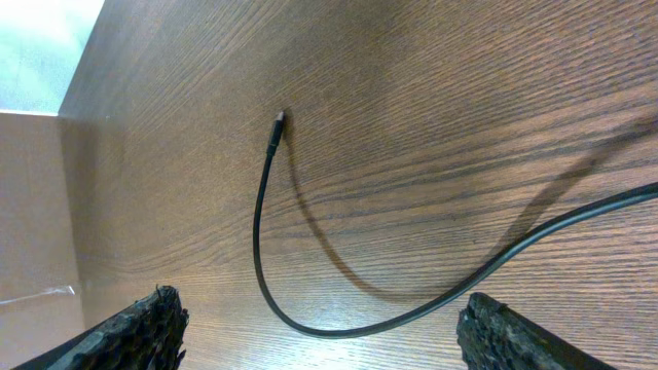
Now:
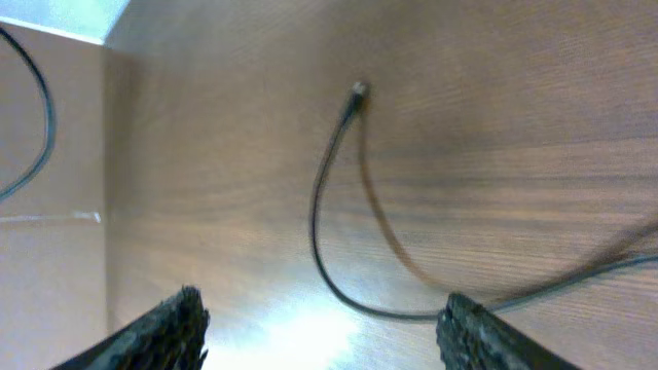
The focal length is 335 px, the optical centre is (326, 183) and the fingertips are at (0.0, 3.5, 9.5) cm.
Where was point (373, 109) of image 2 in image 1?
[295, 132]
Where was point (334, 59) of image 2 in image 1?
[256, 92]
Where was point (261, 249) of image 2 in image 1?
[224, 291]
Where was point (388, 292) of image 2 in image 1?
[339, 310]
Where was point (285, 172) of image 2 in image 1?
[232, 208]
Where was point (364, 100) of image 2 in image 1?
[286, 125]
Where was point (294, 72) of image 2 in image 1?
[225, 111]
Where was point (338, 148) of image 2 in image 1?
[272, 175]
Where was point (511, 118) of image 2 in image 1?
[410, 118]
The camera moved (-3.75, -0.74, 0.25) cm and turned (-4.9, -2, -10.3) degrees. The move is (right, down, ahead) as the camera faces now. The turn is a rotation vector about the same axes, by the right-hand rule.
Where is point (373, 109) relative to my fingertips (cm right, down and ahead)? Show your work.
In image 1: (295, 132)
Lens distortion: small
Corrected for the turn = (295, 132) rotated by (4.9, 2, 10.3) degrees = (319, 99)
Parallax in x = 319 - 373 = -54 px
Pixels from centre = 319 - 326 = -7 px
Depth = (focal length · move right - pixels from centre · move ahead) / parallax = (335 · (-3.75) - (-7) · 0.25) / (-54) = (-1256.25 - (-1.75)) / (-54) = -1254.5 / (-54) = 23.2 cm
Right of the camera = (x - centre x) · depth / focal length = (373 - 326) · 23.2 / 335 = 3.3 cm
Down from the camera = (y - centre y) · depth / focal length = (109 - 183) · 23.2 / 335 = -5.1 cm
Offset = (right, down, depth) - fingertips = (3.3, -5.1, 23.2) - (0.0, 3.5, 9.5) = (3.3, -8.6, 13.7) cm
If I closed now, would that point be between the fingertips? no
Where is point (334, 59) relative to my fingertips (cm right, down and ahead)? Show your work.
In image 1: (256, 92)
Lens distortion: small
Corrected for the turn = (256, 92) rotated by (4.9, 2, 10.3) degrees = (287, 51)
Parallax in x = 287 - 334 = -47 px
Pixels from centre = 287 - 326 = -39 px
Depth = (focal length · move right - pixels from centre · move ahead) / parallax = (335 · (-3.75) - (-39) · 0.25) / (-47) = (-1256.25 - (-9.75)) / (-47) = -1246.5 / (-47) = 26.5 cm
Right of the camera ≈ 0.7 cm
Down from the camera ≈ -10.0 cm
Offset = (right, down, depth) - fingertips = (0.7, -10.0, 26.5) - (0.0, 3.5, 9.5) = (0.7, -13.5, 17.0) cm
If I closed now, would that point be between the fingertips? no
